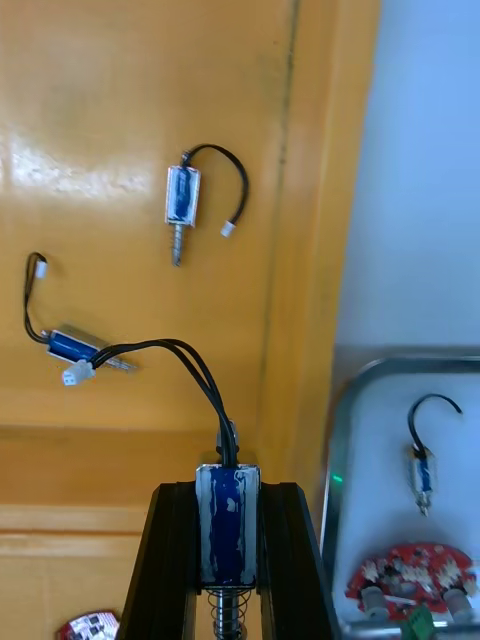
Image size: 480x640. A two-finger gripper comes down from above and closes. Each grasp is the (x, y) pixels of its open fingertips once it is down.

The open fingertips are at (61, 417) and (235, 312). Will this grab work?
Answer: Yes

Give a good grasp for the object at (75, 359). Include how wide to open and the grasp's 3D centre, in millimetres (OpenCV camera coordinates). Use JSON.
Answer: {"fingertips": [[98, 330], [112, 376]], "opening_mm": 30, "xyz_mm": [-74, 26, 234]}

